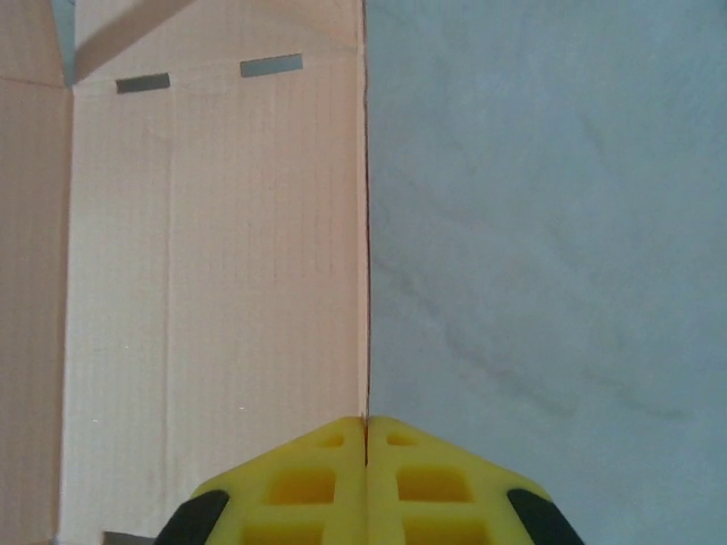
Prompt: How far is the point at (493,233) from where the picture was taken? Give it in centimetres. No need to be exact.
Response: 22 cm

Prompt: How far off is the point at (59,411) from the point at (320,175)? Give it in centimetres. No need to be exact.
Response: 11 cm

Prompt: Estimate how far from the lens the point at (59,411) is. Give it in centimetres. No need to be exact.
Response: 13 cm

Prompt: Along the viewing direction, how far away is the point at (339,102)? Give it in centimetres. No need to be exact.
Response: 13 cm

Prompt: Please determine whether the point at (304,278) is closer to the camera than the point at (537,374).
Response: yes

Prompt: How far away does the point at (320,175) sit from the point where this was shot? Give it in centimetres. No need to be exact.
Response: 13 cm

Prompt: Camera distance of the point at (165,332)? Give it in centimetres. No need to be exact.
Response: 14 cm

